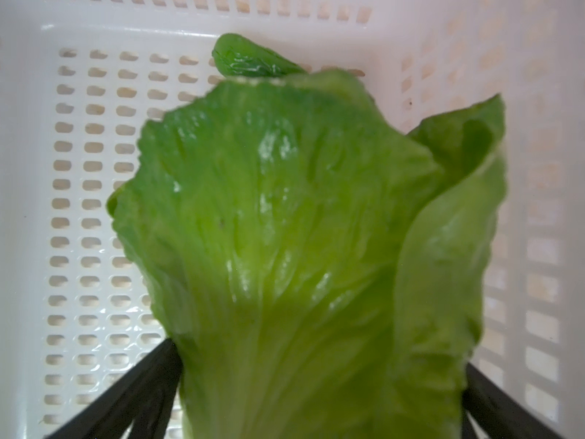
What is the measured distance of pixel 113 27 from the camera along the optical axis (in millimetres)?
135

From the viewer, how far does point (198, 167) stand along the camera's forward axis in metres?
0.063

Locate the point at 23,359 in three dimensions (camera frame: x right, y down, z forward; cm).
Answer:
(-14.1, 6.8, 13.6)

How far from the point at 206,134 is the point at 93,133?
4.87 inches

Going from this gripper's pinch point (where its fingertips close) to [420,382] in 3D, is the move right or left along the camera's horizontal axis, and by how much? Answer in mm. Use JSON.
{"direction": "right", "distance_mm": 28}

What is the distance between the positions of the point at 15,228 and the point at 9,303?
0.036 metres

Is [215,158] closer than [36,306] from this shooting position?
Yes

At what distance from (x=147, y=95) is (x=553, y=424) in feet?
0.718

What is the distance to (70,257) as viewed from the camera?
0.141m

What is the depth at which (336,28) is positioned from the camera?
128 mm

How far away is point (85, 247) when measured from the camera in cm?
14.1

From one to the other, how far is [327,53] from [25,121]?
16.8cm

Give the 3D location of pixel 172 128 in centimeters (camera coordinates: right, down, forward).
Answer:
(-3.2, -2.3, 6.5)

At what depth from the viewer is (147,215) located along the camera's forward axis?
0.069 meters

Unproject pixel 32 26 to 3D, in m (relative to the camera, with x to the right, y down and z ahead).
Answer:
(-0.136, -0.095, 0.128)

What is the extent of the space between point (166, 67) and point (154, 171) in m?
0.107

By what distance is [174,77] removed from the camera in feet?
0.458

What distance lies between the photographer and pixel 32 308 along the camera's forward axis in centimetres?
13.7

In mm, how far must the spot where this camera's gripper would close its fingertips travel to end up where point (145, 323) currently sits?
95

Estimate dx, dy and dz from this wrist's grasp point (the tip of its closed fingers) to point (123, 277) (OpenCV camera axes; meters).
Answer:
(-0.097, -0.016, 0.046)

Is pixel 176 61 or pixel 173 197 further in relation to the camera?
pixel 176 61

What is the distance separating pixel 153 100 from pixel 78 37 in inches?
2.08

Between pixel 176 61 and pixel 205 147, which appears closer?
pixel 205 147

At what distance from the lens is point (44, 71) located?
0.136 metres

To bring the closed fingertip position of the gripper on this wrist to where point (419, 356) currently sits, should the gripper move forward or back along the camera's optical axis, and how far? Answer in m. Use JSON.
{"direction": "back", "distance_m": 0.038}
